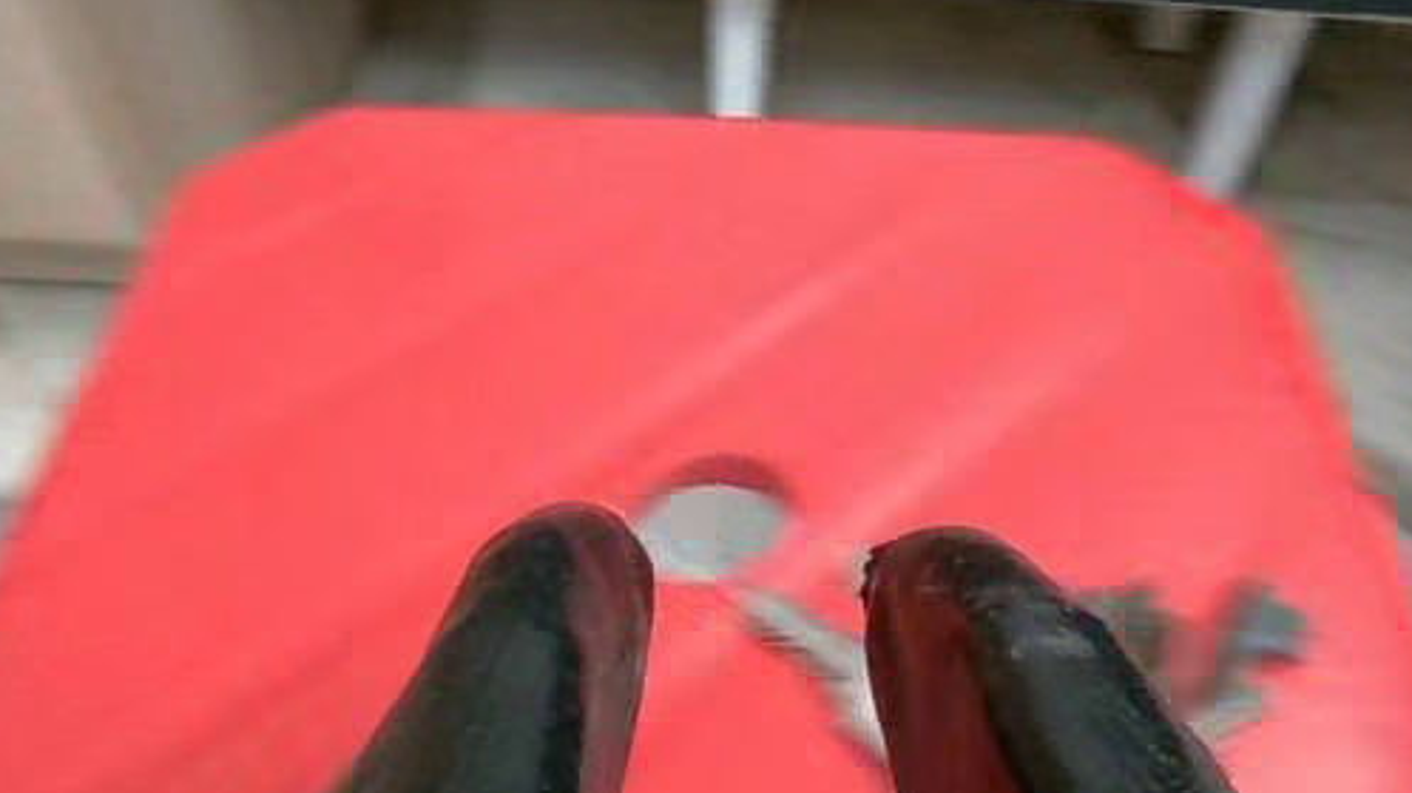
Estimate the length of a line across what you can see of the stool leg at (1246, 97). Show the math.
Physical size ≈ 5.7 cm
Opposite edges: (1209, 82), (1277, 110)
Size in the image = √((1277 - 1209)² + (110 - 82)²) = 74 px
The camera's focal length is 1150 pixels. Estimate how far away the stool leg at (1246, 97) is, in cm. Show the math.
Depth = focal length · physical size / size in the image = 1150 · 5.7 / 74 = 88.6 cm
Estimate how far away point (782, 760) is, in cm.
17.0
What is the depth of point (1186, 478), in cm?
20.9
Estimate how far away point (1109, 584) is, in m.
0.194
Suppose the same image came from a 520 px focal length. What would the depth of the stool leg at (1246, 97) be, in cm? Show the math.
Depth = focal length · physical size / size in the image = 520 · 5.7 / 74 = 40.1 cm
